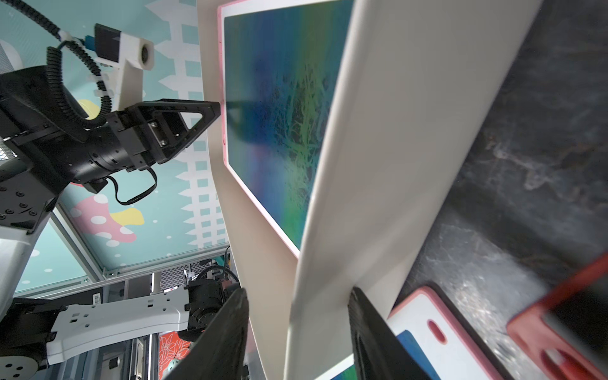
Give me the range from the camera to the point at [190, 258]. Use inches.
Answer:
Looks like 32.0 inches.
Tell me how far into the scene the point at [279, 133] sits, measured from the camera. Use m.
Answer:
Roughly 0.181 meters from the viewpoint.
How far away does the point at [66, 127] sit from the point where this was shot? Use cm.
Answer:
Estimated at 25.2 centimeters.
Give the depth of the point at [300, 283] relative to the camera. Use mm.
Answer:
I'd estimate 72 millimeters.
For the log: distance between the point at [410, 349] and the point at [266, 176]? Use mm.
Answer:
The distance is about 179 millimeters.
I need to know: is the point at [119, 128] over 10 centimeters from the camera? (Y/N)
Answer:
Y
